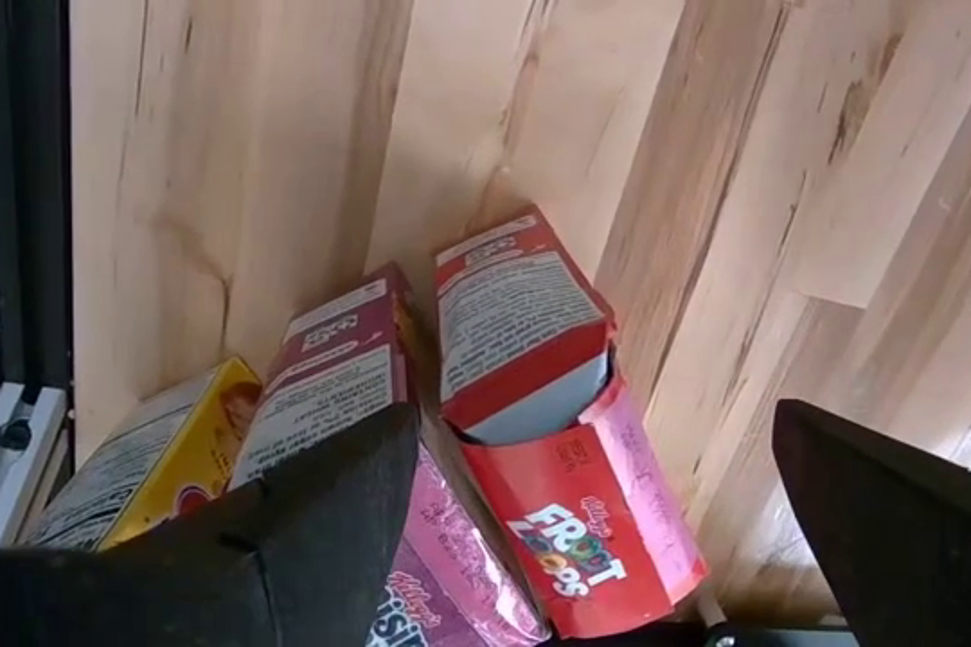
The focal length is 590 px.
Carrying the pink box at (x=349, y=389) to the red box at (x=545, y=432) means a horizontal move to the right in the frame.
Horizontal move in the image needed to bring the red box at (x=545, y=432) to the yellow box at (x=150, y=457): left.
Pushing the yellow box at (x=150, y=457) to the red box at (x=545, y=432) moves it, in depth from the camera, closer
